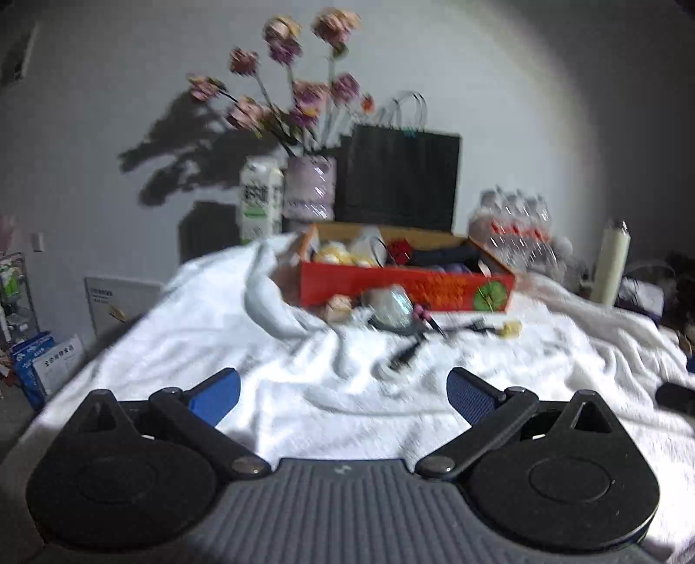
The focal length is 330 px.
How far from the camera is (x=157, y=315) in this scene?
0.37 metres

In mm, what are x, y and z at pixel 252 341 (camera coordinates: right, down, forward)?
(-106, 60, 363)

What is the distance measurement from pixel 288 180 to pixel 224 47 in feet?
1.62

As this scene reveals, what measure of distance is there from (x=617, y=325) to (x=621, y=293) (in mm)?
314

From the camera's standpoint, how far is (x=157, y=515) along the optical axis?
0.04 metres

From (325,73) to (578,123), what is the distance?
727 mm

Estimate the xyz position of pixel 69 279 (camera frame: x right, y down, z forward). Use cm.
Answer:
(-113.8, -4.5, 98.8)

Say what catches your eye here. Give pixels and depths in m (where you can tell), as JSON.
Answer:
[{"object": "white blanket", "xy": [304, 391], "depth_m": 0.281}, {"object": "small yellowish block", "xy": [509, 329], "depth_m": 0.407}, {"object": "red cardboard box", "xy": [404, 289]}]

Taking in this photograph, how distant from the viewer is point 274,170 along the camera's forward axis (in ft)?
2.18

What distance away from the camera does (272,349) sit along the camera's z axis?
33.4cm

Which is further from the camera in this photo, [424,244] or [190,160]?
[190,160]

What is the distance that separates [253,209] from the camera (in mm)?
669

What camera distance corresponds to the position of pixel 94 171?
83.6cm

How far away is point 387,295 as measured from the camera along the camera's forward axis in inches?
15.65

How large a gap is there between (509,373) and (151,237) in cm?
102.1

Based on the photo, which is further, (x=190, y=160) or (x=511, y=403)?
(x=190, y=160)

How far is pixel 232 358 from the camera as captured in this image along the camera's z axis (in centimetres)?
31.7

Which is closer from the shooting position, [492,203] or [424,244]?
[424,244]
